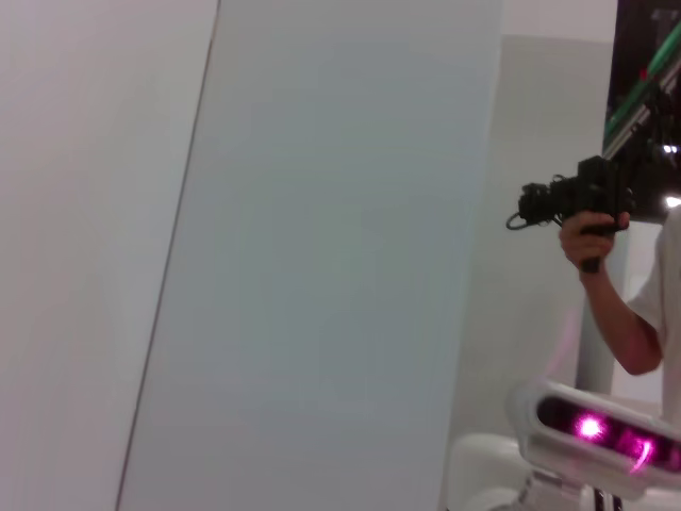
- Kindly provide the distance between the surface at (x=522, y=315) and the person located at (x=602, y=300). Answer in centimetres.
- 67.7 cm
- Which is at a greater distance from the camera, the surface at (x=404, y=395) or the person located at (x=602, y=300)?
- The person located at (x=602, y=300)
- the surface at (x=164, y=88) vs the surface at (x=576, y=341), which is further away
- The surface at (x=576, y=341)
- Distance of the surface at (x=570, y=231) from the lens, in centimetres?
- 107.1 cm
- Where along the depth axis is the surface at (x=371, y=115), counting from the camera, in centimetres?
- 82.9 cm
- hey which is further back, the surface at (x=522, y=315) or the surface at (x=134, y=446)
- The surface at (x=522, y=315)
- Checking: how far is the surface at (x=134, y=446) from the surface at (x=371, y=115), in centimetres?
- 50.2 cm
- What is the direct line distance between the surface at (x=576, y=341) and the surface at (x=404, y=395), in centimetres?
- 114.5 cm
